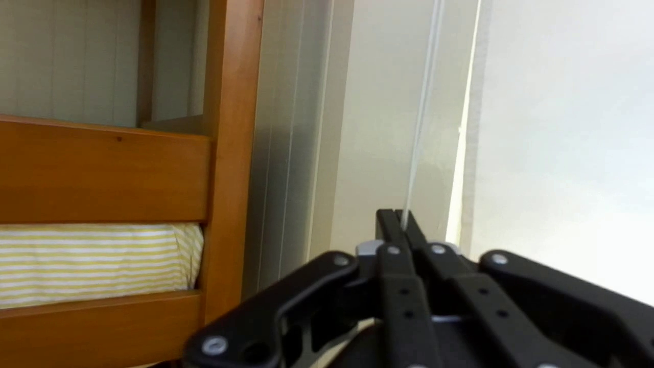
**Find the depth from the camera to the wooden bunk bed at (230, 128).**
about 40.8cm

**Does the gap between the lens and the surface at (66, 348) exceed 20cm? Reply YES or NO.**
YES

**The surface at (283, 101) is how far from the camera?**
about 56.0cm

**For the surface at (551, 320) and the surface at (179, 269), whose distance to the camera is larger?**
the surface at (179, 269)

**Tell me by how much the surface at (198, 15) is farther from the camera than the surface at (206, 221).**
about 102.0cm

